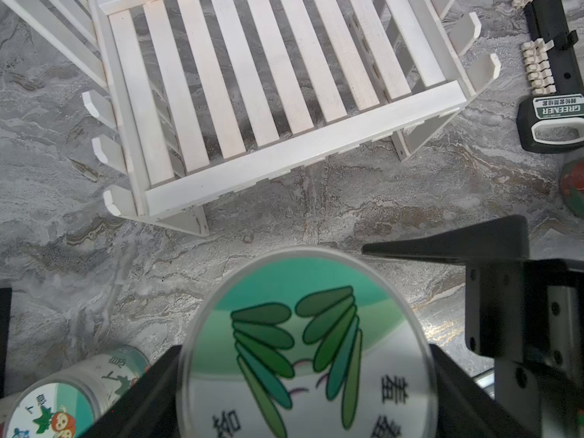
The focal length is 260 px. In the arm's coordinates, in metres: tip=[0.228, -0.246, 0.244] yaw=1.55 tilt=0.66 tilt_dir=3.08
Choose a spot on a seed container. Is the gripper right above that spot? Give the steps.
Seed container: at (307, 371)
Going straight down, the gripper lands at: (304, 361)
Error right in the picture: about 0.000 m
Error up in the picture: about 0.002 m
Picture right, in the arm's axes = (cos(yaw), sin(yaw)) = (cos(1.55), sin(1.55)) = (0.021, 1.000)
Picture up, in the arm's axes = (-sin(yaw), cos(yaw)) = (-1.000, 0.021)
Move = error right * picture right + error up * picture up = 0.000 * (0.021, 1.000) + 0.002 * (-1.000, 0.021) = (-0.002, 0.000) m
Goal = tip + move = (0.228, -0.246) + (-0.002, 0.000) = (0.226, -0.246) m
Distance to move = sqrt((-0.002)^2 + 0.000^2) = 0.002 m
Lined up (within 0.02 m)? 0.002 < 0.02, so yes
